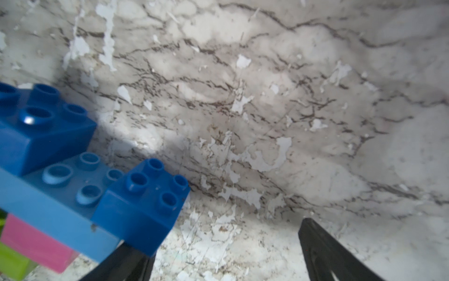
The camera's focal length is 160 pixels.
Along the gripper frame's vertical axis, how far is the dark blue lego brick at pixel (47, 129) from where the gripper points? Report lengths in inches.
2.4 up
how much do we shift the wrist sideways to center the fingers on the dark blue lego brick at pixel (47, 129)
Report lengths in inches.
3.1 left
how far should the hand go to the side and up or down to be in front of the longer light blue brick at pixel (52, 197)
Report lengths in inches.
2.7 left, then 1.6 up
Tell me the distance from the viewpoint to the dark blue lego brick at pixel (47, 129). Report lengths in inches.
2.7
